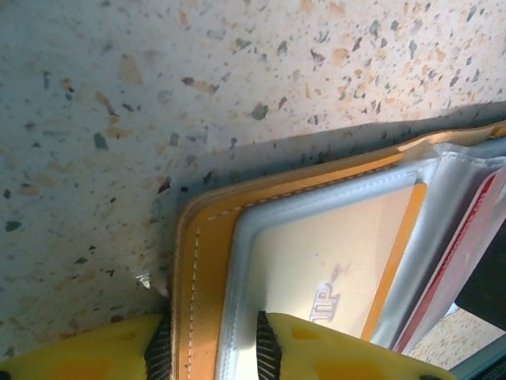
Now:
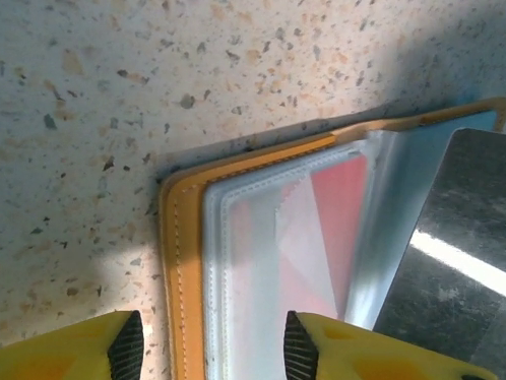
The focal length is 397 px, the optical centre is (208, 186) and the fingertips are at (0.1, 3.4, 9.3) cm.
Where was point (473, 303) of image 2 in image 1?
out of view
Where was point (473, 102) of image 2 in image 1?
out of view
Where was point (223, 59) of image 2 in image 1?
[305, 60]
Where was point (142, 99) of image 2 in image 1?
[208, 110]
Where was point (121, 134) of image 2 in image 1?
[181, 152]
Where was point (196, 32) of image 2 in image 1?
[279, 28]
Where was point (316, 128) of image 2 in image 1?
[397, 136]
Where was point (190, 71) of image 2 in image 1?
[266, 76]
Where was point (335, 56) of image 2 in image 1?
[433, 53]
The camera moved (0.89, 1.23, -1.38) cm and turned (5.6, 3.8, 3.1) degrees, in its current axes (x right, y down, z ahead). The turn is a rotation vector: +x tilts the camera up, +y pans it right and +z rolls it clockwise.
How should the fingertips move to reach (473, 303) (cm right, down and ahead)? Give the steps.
Same point in image 1: out of view, so can't triangulate
Estimated depth ~ 12.3 cm
Right of the camera ~ 8.4 cm
Down from the camera ~ 3.7 cm
From the fingertips = (right, down, depth) - fingertips = (8.4, 3.7, 12.3) - (0.1, 3.4, 9.3) = (8.3, 0.3, 3.0) cm
Between the fingers? no
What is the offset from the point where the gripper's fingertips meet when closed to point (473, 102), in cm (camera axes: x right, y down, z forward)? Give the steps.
Same point in image 1: out of view, so can't triangulate
Estimated depth ~ 16.8 cm
Right of the camera ~ 11.4 cm
Down from the camera ~ -3.6 cm
From the fingertips = (right, down, depth) - fingertips = (11.4, -3.6, 16.8) - (0.1, 3.4, 9.3) = (11.3, -7.0, 7.5) cm
Between the fingers? no
